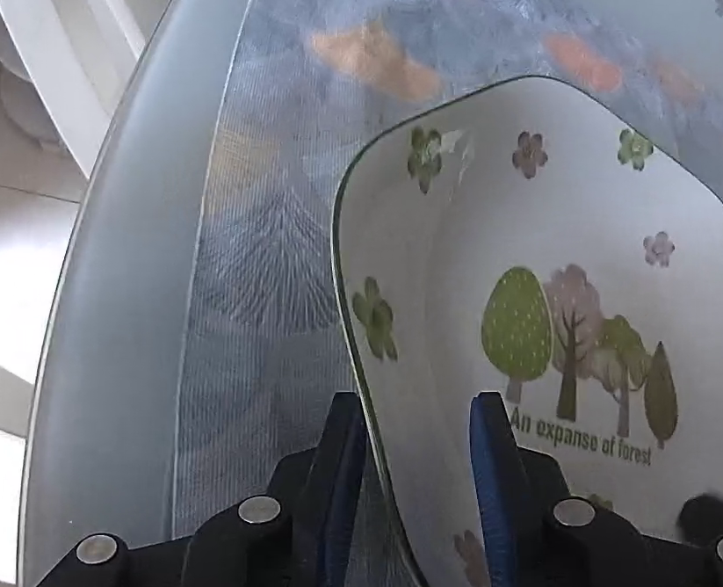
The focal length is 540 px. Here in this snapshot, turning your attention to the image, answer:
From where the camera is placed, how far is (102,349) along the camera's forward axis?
0.407 ft

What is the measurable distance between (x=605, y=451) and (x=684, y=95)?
0.296 metres

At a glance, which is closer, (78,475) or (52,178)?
(78,475)

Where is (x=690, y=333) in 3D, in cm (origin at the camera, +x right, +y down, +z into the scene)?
(13.0, 1.7, 18.6)

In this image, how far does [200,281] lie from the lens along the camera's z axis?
138 mm

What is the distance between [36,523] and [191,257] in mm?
81

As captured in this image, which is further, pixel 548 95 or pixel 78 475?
pixel 548 95

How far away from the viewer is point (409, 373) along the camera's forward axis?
0.432ft

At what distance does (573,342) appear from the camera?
0.555 ft

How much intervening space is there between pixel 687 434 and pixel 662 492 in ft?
0.086

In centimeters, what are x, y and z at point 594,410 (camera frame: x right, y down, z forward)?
(7.5, 3.9, 16.2)

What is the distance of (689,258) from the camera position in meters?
0.191

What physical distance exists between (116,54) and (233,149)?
157mm

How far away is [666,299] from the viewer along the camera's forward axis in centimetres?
19.0

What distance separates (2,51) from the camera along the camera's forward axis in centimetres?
78.8

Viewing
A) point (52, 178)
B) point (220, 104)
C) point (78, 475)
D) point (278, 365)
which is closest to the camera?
point (78, 475)

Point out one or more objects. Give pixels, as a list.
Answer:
- glass table [113, 229]

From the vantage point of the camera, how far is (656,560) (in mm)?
68
